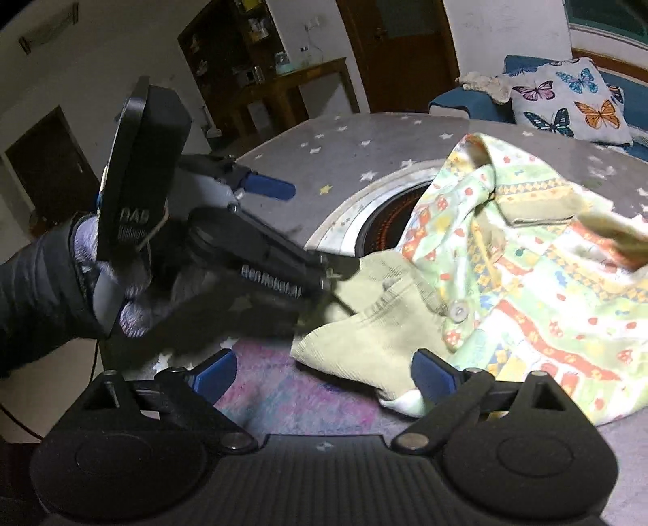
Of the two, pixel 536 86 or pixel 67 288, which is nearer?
pixel 67 288

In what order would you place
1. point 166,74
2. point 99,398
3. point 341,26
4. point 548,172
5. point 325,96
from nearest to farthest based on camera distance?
point 99,398, point 548,172, point 341,26, point 325,96, point 166,74

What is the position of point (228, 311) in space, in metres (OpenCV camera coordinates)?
(-0.087, 0.029, 0.263)

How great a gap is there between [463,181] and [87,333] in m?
0.334

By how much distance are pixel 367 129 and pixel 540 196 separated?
38.0 centimetres

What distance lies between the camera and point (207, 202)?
16.8 centimetres

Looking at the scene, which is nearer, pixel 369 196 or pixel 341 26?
pixel 369 196

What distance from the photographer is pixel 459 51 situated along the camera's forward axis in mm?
1355

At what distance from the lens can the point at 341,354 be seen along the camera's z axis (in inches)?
6.41

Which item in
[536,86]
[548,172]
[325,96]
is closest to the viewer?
[548,172]

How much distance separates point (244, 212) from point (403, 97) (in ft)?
7.815

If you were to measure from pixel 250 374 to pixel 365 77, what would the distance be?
2525 mm

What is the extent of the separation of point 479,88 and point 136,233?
1.486 metres

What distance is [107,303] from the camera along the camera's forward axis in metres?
0.168

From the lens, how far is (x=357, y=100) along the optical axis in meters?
2.230

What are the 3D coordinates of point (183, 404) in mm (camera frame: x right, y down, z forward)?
(-38, 34, 70)

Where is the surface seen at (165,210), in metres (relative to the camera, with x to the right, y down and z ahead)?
(-0.076, -0.033, 0.127)

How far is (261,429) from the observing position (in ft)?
0.565

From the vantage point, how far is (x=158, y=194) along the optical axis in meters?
0.119

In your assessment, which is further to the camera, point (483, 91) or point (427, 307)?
point (483, 91)

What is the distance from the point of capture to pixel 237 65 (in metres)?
3.098

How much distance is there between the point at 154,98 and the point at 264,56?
344.3cm

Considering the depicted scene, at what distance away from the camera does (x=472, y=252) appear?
0.637ft
